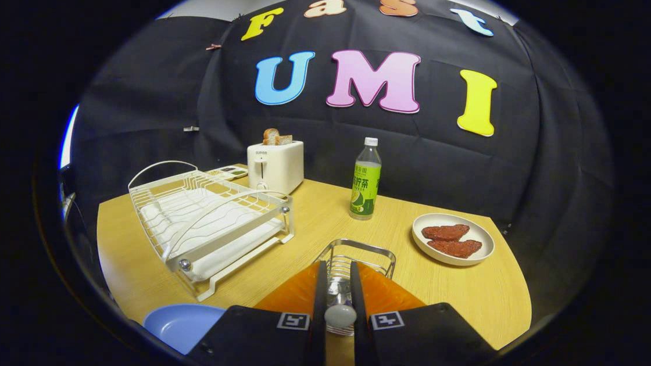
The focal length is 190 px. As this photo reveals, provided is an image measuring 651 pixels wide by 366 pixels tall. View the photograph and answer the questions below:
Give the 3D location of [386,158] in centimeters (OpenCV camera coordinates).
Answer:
(20.6, -9.6, 62.1)

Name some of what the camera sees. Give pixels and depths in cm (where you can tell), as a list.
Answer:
- white wire dish rack (210,221)
- green-labelled bottle (365,180): 39.3 cm
- table (312,226): 38.9 cm
- blue plate (181,325)
- spoon (340,314)
- wire basket (358,258)

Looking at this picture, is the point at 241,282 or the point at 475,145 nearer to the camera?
the point at 241,282

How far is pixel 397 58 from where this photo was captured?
0.507m

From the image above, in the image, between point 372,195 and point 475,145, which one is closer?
point 372,195

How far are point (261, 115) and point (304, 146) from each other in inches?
10.44

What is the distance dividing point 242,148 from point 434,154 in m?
0.814

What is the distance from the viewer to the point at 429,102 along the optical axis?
1.711 feet

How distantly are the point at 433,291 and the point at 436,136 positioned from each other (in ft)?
1.800

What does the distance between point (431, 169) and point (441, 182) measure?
6.5 cm

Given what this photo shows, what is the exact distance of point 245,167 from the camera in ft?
2.534

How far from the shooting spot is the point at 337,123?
25.46 inches

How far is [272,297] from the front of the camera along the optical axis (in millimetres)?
84

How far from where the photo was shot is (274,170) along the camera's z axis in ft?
1.497

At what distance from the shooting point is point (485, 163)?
1.635ft

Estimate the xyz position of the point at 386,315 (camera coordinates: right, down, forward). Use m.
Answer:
(0.025, 0.067, 0.060)

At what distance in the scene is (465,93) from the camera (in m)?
0.462

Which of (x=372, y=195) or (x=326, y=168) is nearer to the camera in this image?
(x=372, y=195)
